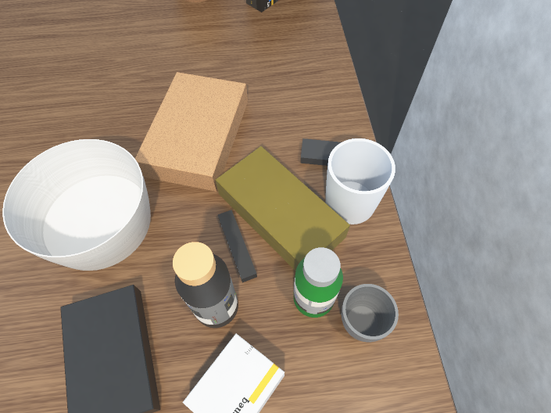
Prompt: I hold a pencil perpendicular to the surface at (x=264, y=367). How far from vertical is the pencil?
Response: approx. 0°

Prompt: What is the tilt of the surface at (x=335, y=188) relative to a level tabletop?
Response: approx. 88°

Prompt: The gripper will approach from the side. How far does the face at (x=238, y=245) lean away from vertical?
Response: approx. 90°

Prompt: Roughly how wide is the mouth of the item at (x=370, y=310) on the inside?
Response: approx. 1.7 in

